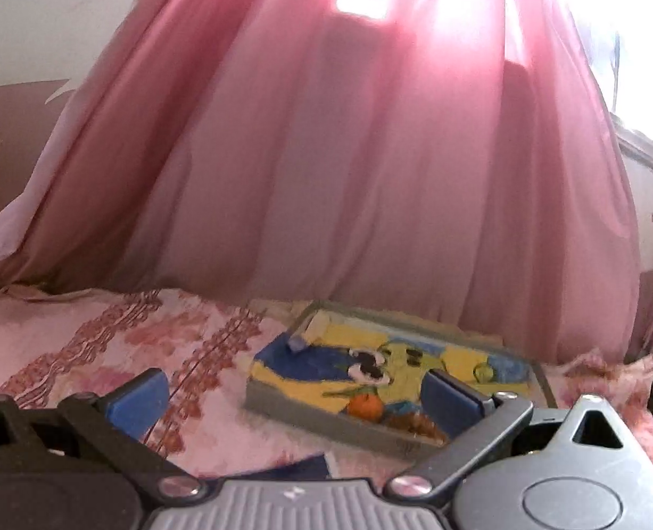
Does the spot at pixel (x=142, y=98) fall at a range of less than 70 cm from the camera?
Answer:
yes
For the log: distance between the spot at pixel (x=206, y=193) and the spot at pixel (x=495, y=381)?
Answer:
0.504 m
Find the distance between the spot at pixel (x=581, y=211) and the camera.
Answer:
0.499 m
